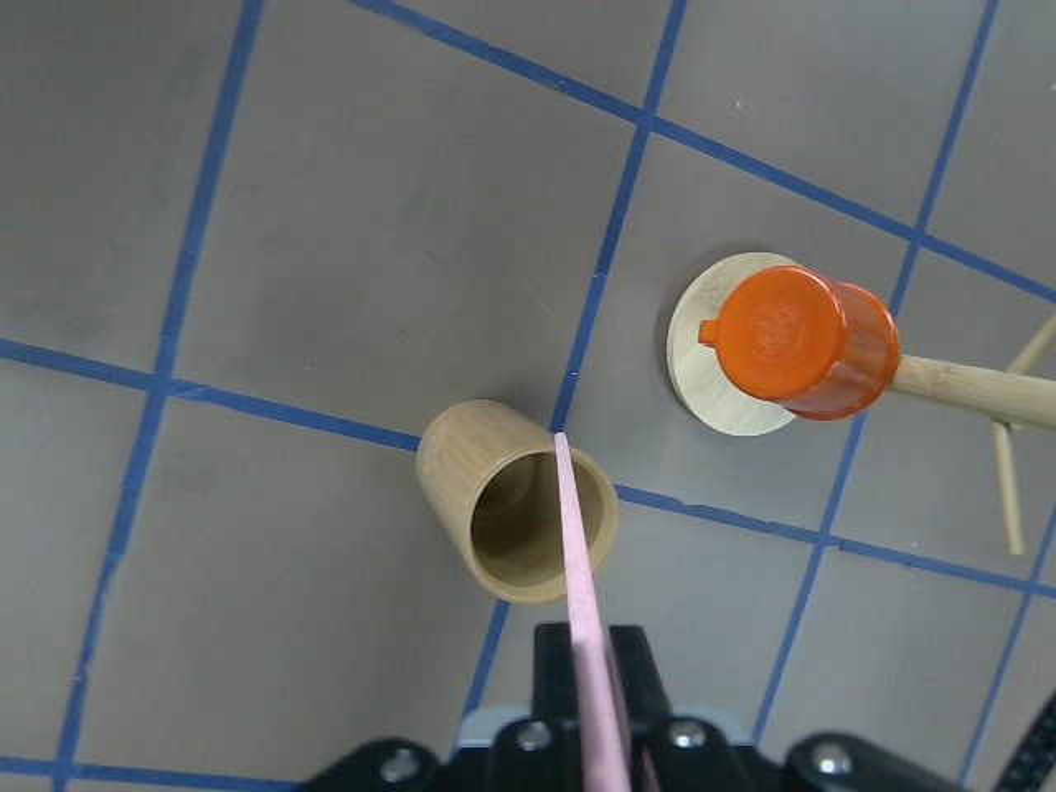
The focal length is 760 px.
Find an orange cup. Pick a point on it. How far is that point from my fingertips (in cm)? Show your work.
Where the fingertips would meet: pixel (589, 678), depth ≈ 16.0 cm
Orange cup: pixel (804, 342), depth ≈ 36.0 cm
Forward = object depth - fingertip depth = 36.0 - 16.0 = 20.0 cm
Right of the fingertips ≈ 11.5 cm
Down from the fingertips ≈ -8.3 cm
Distance = sqrt(forward^2 + right^2 + down^2) = sqrt(20.0^2 + 11.5^2 + (-8.3)^2) = 24.5 cm
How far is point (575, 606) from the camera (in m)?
0.174
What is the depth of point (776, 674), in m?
0.596
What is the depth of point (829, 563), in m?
0.594
